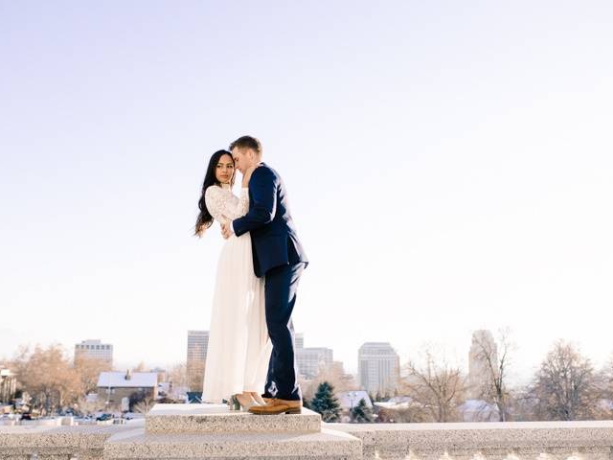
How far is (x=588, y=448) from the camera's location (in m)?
4.60

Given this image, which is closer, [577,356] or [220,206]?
[220,206]

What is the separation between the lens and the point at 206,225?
5.00 metres

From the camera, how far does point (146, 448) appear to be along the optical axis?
3.60 metres

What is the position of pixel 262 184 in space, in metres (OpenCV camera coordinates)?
(-0.32, -0.34, 4.52)

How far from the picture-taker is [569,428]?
459 centimetres

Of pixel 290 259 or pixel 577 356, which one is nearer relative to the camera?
pixel 290 259

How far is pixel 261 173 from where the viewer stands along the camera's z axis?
4596 millimetres

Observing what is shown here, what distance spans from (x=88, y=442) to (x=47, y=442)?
260mm

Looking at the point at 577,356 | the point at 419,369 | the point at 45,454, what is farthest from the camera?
the point at 419,369

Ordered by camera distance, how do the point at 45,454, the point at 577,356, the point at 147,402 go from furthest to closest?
the point at 147,402 > the point at 577,356 > the point at 45,454

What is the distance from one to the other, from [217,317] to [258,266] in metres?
0.48

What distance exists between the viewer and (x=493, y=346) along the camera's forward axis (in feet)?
160

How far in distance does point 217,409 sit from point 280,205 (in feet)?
5.14

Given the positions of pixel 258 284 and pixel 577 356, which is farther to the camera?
pixel 577 356

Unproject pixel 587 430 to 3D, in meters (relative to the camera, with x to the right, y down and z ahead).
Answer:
(2.09, 1.50, 4.60)

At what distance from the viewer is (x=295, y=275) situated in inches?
180

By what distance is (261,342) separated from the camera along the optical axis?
15.1ft

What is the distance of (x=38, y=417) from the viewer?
240 feet

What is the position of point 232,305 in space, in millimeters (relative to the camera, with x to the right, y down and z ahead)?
(-552, 559, 4541)

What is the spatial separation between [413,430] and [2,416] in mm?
68394

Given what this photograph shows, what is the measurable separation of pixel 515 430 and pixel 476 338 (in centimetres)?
4794

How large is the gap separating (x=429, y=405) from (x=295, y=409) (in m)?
48.7
